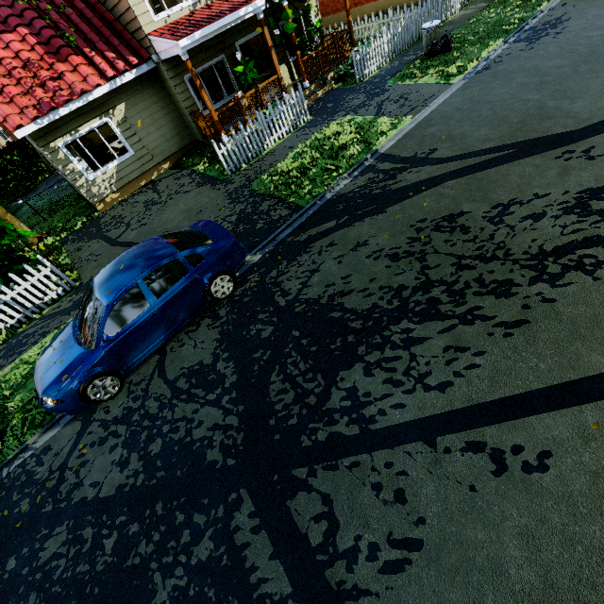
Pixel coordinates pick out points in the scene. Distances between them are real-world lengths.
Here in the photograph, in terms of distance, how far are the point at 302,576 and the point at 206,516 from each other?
1.35m

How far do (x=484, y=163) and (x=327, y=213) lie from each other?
348 centimetres

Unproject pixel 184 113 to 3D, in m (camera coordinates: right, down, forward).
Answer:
(-4.74, -7.60, 12.19)

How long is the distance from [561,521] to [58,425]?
740 cm

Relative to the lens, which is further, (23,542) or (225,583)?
(23,542)

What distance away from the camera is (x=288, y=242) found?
6961 millimetres

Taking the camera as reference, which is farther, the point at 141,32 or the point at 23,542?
the point at 141,32

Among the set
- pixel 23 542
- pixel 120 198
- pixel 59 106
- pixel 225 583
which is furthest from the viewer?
pixel 120 198

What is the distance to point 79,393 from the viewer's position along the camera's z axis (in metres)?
5.38

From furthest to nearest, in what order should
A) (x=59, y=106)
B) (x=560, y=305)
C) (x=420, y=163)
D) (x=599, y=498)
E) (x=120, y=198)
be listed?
(x=120, y=198)
(x=59, y=106)
(x=420, y=163)
(x=560, y=305)
(x=599, y=498)

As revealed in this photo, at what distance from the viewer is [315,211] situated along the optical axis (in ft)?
24.4

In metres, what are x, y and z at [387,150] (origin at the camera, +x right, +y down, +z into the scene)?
(2.34, -4.14, 8.26)

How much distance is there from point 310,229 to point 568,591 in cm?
635

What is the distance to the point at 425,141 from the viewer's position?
7.88 meters

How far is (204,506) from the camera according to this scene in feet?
12.4

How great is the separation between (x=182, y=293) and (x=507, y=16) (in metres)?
16.5

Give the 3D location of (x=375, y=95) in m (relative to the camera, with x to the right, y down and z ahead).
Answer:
(2.64, -7.44, 10.89)

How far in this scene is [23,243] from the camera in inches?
469

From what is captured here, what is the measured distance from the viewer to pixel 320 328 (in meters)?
5.00

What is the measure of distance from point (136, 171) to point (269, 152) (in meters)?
5.85

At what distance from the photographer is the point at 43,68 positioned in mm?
9875

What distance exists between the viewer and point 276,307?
5684 millimetres

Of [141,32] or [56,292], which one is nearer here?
[56,292]
